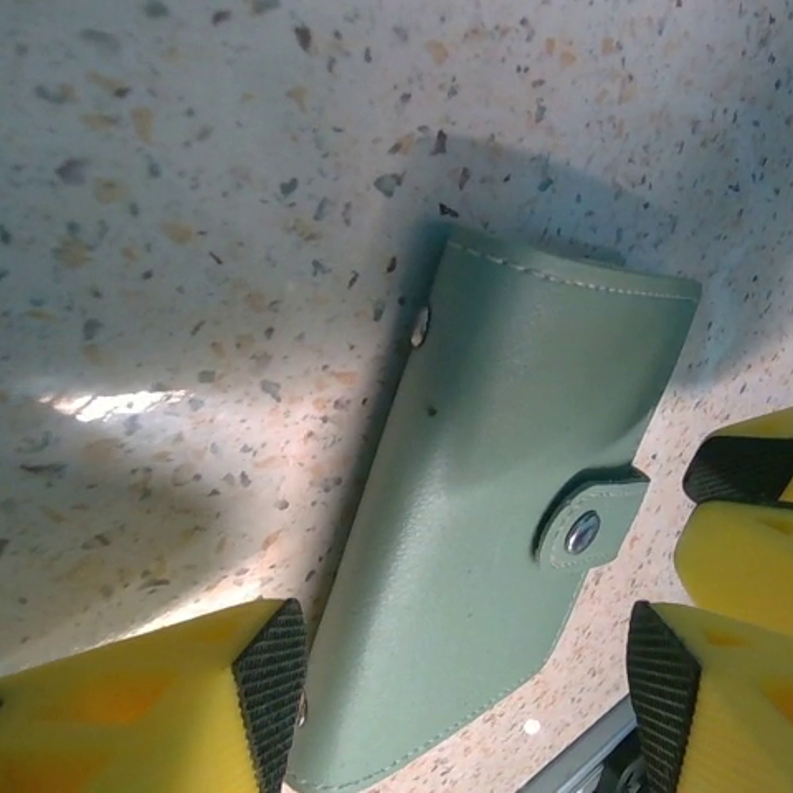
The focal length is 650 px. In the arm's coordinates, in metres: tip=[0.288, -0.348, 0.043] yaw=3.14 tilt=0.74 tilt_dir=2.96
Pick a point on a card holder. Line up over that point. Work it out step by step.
Card holder: pixel (503, 488)
Where the gripper would land: (396, 564)
Gap right in the picture ≈ 0.021 m
Gap up in the picture ≈ 0.005 m
Picture right, in the arm's axes = (cos(yaw), sin(yaw)) = (cos(3.14), sin(3.14)) = (-1.000, 0.002)
Picture up, in the arm's axes = (-sin(yaw), cos(yaw)) = (-0.002, -1.000)
Move = gap right × picture right + gap up × picture up = 0.021 × (-1.000, 0.002) + 0.005 × (-0.002, -1.000) = (-0.021, -0.005) m
Goal = tip + move = (0.288, -0.348) + (-0.021, -0.005) = (0.267, -0.353) m
Length of the move = √((-0.021)² + (-0.005)²) = 0.022 m
Already lined up (within 0.02 m)? 0.022 ≥ 0.02, so no
